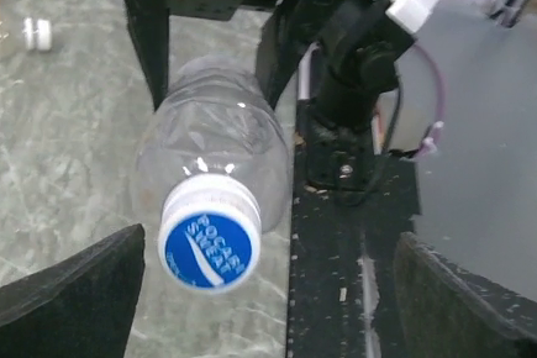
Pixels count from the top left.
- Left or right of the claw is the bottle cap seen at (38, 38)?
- Left.
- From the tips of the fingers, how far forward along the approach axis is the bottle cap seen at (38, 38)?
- 336 millimetres.
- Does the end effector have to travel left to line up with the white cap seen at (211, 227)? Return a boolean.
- True
